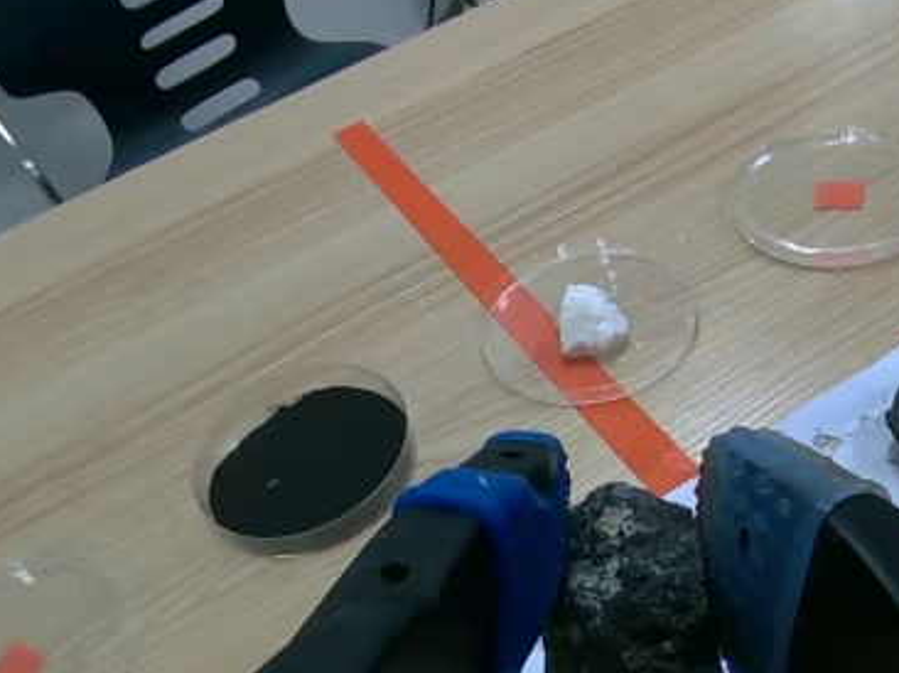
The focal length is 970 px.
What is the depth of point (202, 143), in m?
0.56
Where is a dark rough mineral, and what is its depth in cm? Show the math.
Pixel: (627, 637)
Endpoints: (553, 612), (708, 612)
Span in the image = 708 - 553 = 155 px
Actual span ~ 2.3 cm
Depth = focal length * actual span / span in the image = 970 * 2.3 / 155 = 14.4 cm
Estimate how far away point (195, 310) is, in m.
0.46
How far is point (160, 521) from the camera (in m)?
0.38
